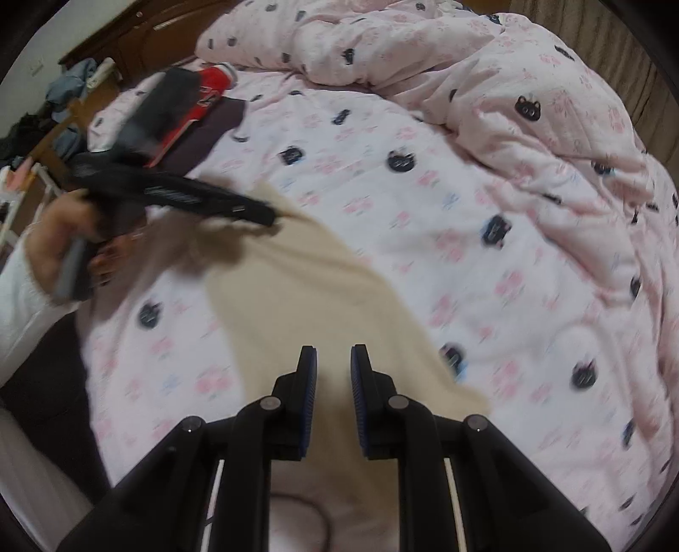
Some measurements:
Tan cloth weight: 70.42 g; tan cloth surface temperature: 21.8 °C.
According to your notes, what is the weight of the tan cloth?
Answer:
70.42 g
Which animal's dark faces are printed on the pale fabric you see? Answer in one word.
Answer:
Cat
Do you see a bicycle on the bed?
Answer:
No, there is no bicycle on the bed.
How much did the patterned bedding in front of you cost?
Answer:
Can't tell from the photo
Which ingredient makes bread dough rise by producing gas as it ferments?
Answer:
Yeast
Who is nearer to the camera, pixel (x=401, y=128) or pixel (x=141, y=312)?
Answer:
pixel (x=141, y=312)
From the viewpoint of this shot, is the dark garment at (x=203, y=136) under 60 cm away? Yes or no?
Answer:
yes
